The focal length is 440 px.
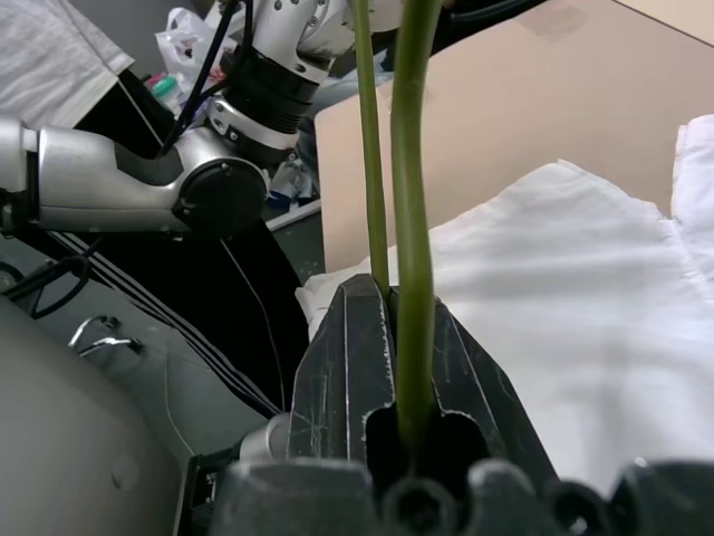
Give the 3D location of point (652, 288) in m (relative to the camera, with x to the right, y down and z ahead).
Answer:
(0.171, 0.013, 0.250)

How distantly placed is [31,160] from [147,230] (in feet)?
0.266

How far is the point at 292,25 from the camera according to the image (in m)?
0.263

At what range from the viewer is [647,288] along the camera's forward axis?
9.91 inches

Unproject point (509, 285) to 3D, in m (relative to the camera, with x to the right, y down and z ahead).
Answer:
(0.105, 0.013, 0.297)

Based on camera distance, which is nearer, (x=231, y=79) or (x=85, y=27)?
(x=231, y=79)

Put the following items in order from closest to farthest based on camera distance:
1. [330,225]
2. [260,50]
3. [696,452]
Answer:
[696,452] → [260,50] → [330,225]

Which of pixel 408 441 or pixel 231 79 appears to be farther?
pixel 231 79

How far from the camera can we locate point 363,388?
0.061 m

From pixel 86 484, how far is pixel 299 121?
0.256m

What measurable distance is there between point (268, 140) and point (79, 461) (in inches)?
8.81

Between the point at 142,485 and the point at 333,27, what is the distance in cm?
30.4

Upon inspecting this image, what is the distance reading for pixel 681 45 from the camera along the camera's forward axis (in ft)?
1.255

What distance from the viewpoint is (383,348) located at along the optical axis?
6.6 cm

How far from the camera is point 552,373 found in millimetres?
245

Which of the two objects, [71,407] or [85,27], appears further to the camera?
[85,27]

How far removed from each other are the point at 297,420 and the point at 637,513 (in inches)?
1.58

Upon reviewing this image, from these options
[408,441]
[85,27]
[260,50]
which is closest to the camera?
[408,441]

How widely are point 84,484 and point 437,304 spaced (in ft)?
0.804

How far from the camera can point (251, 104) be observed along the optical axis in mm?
295

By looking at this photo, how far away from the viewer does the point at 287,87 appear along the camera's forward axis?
290mm

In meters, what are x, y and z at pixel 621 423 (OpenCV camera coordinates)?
(0.131, 0.076, 0.213)

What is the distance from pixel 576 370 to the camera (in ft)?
0.787
